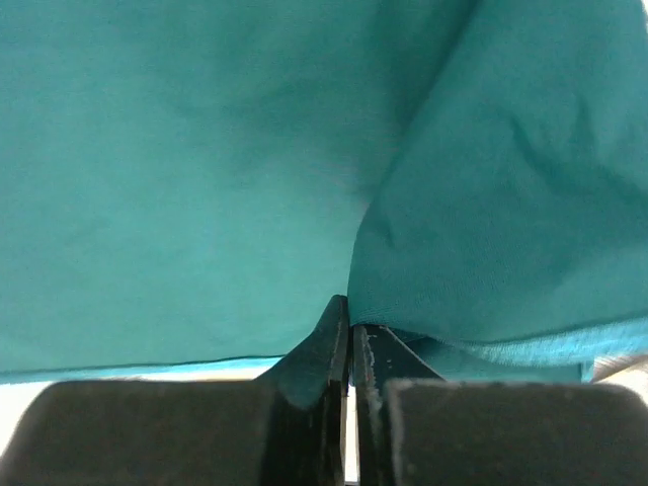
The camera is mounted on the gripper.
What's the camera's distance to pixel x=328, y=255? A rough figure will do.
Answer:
21 centimeters
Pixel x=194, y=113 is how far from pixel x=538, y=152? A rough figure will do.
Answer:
12 centimeters
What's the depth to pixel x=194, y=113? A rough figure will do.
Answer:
16 centimeters
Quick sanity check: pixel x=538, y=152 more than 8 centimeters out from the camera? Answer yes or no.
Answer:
yes
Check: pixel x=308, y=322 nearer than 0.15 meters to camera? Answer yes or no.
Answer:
no
